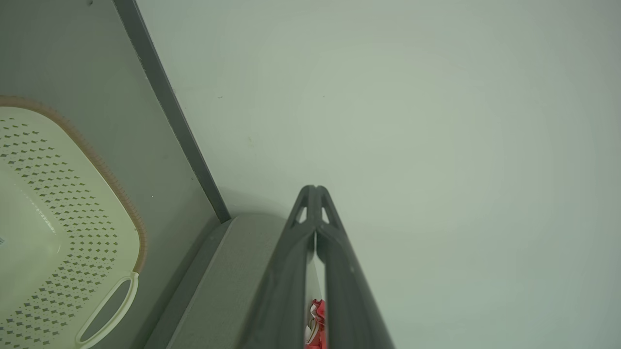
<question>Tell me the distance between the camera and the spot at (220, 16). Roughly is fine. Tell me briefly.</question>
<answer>0.48 metres, roughly.</answer>
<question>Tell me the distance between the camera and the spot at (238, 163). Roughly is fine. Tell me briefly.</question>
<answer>0.69 metres, roughly.</answer>
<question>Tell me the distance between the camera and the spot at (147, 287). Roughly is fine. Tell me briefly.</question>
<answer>0.56 metres, roughly.</answer>
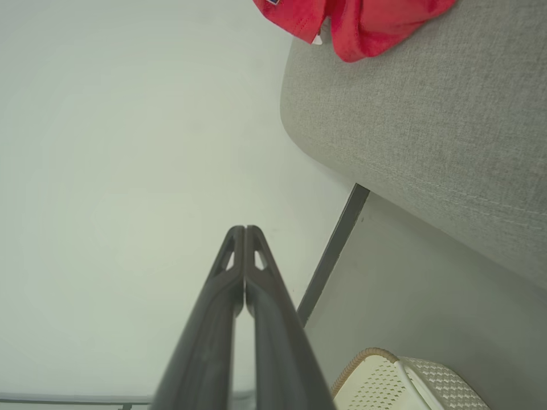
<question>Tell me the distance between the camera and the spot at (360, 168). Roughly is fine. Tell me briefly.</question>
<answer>0.29 metres, roughly.</answer>
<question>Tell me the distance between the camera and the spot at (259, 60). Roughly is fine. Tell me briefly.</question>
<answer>0.54 metres, roughly.</answer>
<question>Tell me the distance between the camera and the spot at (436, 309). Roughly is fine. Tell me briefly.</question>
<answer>0.51 metres, roughly.</answer>
